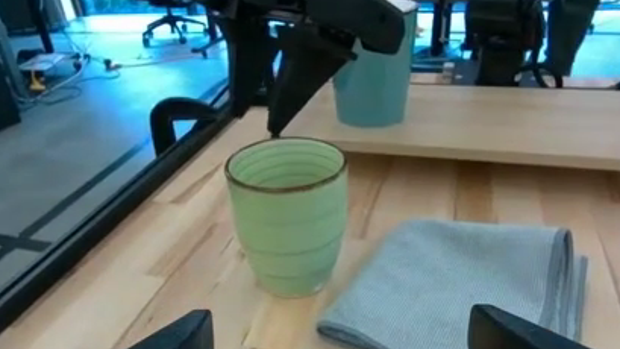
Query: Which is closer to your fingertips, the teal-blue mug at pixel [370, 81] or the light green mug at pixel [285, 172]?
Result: The light green mug, it's closer.
